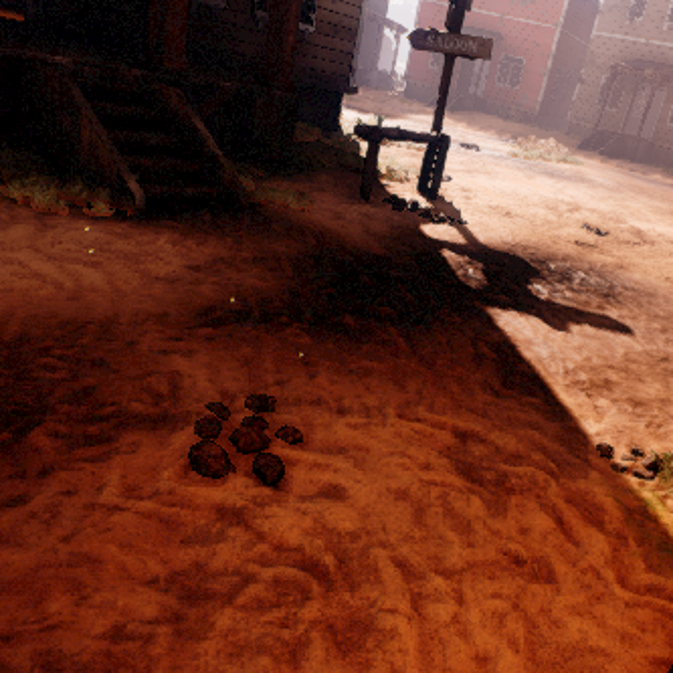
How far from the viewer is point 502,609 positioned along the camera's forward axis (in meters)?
2.21

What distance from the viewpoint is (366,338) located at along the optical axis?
14.3 feet

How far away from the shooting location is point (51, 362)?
3406 mm

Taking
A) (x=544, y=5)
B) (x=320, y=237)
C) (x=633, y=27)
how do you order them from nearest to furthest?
(x=320, y=237)
(x=633, y=27)
(x=544, y=5)

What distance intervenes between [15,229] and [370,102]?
2306 centimetres

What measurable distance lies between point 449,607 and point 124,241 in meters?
4.01

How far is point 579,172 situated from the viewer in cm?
1829

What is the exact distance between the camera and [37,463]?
268cm

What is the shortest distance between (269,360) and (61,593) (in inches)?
74.1

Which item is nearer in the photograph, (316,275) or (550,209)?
(316,275)

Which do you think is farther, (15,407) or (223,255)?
(223,255)

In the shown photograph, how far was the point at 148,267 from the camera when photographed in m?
4.81

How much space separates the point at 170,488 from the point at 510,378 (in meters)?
2.33

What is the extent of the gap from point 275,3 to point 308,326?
605cm

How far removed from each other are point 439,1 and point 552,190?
85.6 feet

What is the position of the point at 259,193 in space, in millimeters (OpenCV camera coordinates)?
(-763, -1516, 7182)

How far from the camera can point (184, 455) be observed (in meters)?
2.83

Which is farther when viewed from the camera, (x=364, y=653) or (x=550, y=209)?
(x=550, y=209)

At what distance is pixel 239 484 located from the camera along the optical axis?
105 inches

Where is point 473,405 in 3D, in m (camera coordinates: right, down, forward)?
(0.81, 0.40, 3.68)

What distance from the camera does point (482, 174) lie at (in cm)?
1315

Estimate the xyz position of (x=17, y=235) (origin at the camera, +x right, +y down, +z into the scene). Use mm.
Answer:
(-2174, -690, 4951)

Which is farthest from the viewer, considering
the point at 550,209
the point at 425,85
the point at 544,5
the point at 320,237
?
the point at 425,85
